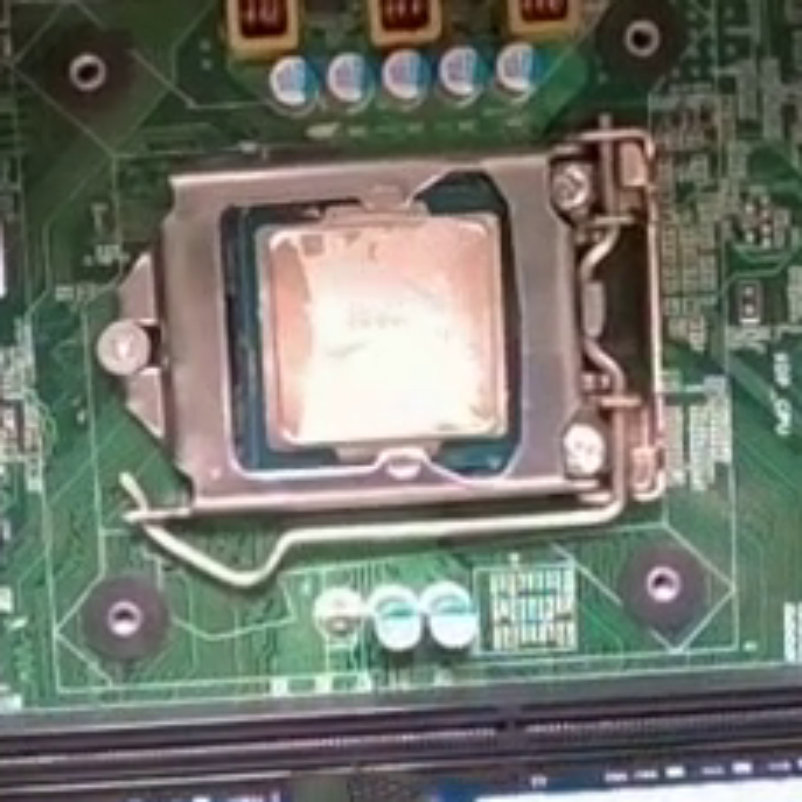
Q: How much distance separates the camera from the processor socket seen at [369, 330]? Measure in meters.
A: Estimated at 0.185 m.
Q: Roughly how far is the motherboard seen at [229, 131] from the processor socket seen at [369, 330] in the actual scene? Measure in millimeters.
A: It's about 33 mm.
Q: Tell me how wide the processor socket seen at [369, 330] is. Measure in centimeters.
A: Something like 4.6 cm.
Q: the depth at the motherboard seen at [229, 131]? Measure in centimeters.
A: It's 18.6 cm away.
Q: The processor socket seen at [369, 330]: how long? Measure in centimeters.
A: around 7.5 cm
